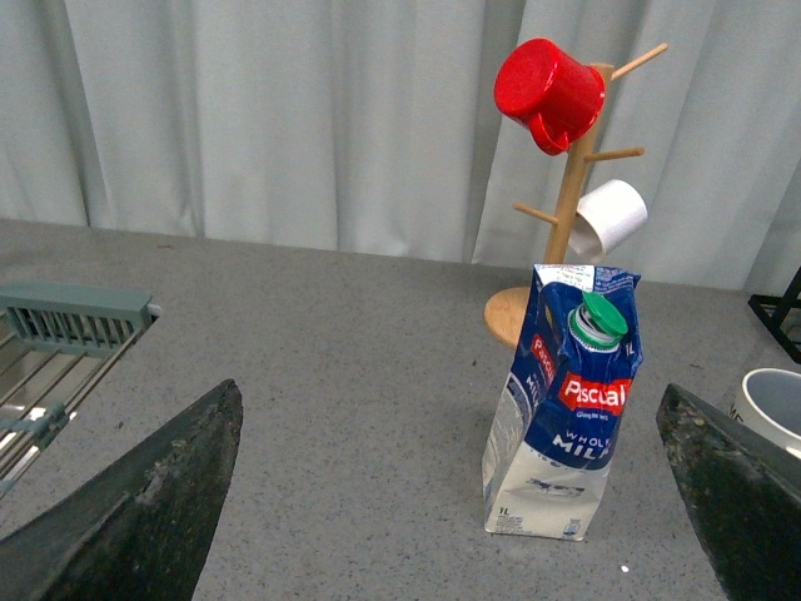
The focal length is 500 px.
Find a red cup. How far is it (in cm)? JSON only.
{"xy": [555, 94], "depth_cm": 40.0}
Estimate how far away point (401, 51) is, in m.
0.582
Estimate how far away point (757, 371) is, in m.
0.406
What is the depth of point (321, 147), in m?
0.651
